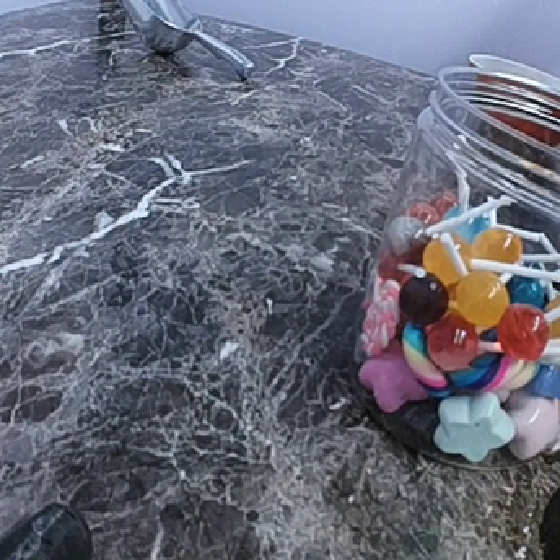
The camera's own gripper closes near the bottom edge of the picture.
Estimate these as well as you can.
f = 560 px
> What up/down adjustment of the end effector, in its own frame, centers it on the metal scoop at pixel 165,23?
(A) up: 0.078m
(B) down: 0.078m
(A) up: 0.078m
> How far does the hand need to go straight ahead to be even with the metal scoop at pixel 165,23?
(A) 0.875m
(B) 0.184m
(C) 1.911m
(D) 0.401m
(D) 0.401m
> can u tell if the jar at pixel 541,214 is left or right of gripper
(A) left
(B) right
(B) right
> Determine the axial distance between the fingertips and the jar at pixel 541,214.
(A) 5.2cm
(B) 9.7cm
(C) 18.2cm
(A) 5.2cm
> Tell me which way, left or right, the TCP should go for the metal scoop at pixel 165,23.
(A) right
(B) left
(B) left
